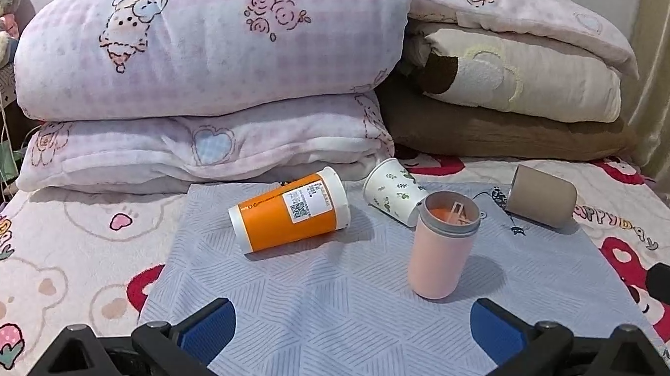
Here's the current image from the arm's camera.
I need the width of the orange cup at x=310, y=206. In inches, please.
Approximately 2.6 inches
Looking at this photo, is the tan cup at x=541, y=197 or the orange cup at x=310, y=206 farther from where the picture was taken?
The tan cup
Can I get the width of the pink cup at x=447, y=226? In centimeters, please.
Approximately 5.7 centimeters
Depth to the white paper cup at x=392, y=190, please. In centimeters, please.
Approximately 48.2 centimeters
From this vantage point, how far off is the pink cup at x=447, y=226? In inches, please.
Approximately 12.9 inches
